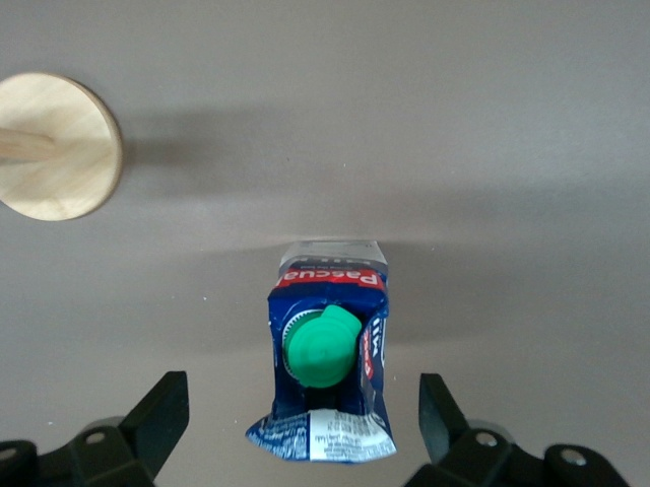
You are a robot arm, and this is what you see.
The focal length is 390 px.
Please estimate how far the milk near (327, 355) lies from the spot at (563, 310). 294 millimeters
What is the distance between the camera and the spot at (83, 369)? 380 millimeters
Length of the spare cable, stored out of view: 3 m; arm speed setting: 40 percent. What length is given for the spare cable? 3 m
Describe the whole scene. A blue carton with a green cap and a red label stands on a plain grey surface, between two black gripper fingers. At the upper left, a round, light wooden piece with a rod is partly out of frame.
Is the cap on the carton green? Yes, it's green.
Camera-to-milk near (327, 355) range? 166 millimeters
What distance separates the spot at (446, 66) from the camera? 329 millimeters
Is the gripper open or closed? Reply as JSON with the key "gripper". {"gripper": "open"}
